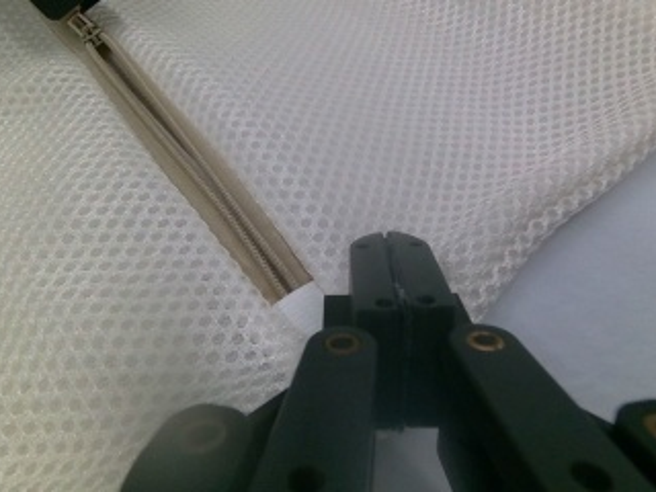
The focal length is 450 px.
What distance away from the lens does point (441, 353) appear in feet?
0.234

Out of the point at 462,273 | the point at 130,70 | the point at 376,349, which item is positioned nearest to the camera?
the point at 376,349

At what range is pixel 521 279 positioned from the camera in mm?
100

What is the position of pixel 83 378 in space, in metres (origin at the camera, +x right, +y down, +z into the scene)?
(-0.046, 0.025, 0.085)

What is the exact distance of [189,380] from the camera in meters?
0.086

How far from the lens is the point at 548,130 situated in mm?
126

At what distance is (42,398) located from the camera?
0.273 ft

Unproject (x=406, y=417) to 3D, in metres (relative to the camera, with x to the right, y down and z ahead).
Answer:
(0.014, 0.030, 0.076)

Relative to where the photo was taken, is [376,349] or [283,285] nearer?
[376,349]

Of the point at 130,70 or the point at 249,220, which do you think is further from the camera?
the point at 130,70

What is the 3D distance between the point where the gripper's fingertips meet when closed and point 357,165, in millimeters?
29

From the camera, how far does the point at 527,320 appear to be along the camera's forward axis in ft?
0.372

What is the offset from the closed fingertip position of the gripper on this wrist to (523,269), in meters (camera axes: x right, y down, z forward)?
(0.031, -0.001, -0.014)

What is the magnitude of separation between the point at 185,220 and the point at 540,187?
8.3 cm

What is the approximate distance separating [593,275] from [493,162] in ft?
0.135

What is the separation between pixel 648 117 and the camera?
117 millimetres

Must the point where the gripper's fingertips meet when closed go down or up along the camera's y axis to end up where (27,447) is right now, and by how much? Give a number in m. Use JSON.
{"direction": "down", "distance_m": 0.029}

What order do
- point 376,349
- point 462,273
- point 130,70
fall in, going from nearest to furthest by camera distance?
1. point 376,349
2. point 462,273
3. point 130,70

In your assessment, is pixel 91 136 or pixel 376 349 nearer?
pixel 376 349

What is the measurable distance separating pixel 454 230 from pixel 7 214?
10.3 cm

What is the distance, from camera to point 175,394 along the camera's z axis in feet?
0.278

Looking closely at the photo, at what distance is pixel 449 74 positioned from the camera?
0.494ft

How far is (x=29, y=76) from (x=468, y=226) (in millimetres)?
141

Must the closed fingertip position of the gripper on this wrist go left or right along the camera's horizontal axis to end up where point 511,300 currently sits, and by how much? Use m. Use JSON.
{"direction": "right", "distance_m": 0.027}

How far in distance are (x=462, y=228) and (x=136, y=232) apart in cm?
7.2

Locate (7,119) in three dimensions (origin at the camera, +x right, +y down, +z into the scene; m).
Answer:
(-0.093, -0.036, 0.132)

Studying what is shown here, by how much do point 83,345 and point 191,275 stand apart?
2.4 cm
